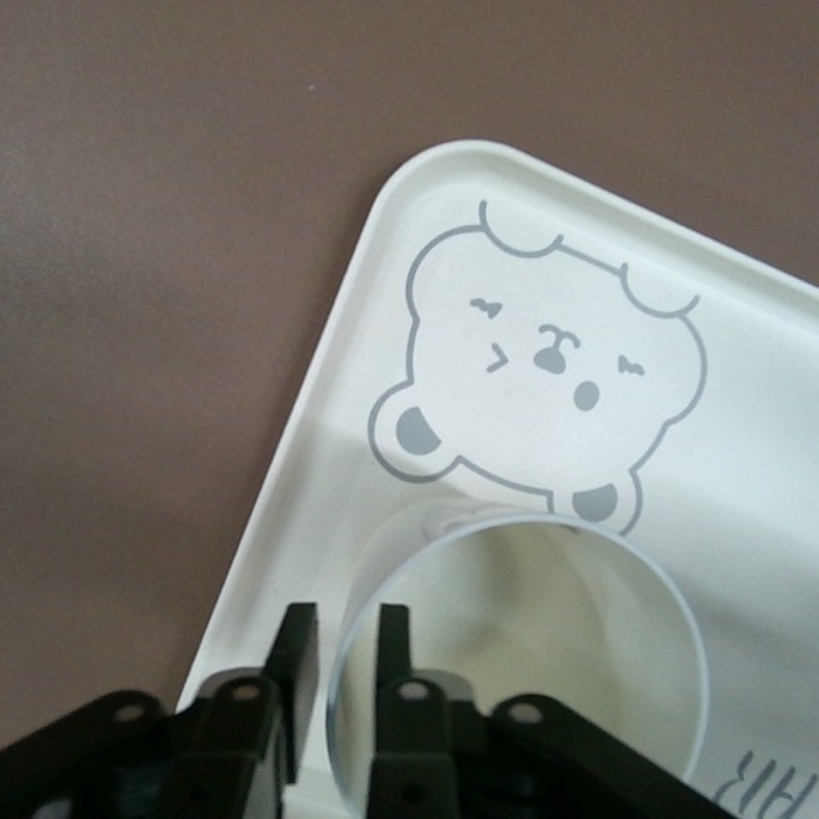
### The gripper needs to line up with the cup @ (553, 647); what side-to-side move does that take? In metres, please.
Right by 0.06 m

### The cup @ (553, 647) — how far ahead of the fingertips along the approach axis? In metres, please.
0.03 m

